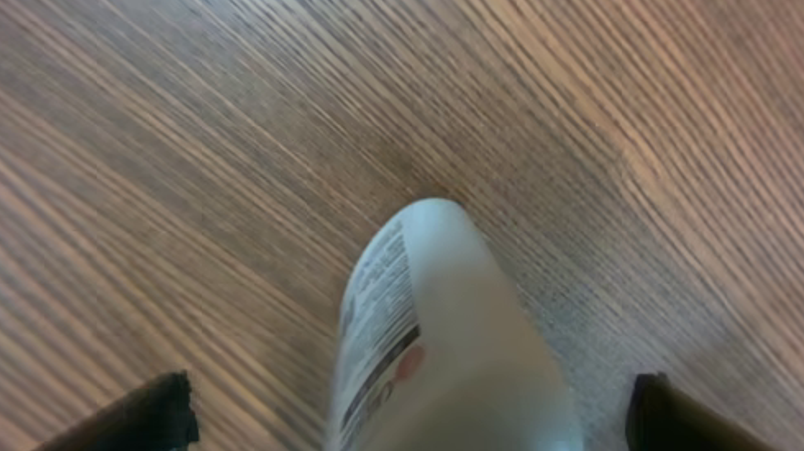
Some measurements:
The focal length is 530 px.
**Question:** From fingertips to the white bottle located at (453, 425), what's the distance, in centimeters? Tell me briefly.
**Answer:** From the fingertips, the distance to the white bottle located at (453, 425) comes to 2.8 cm.

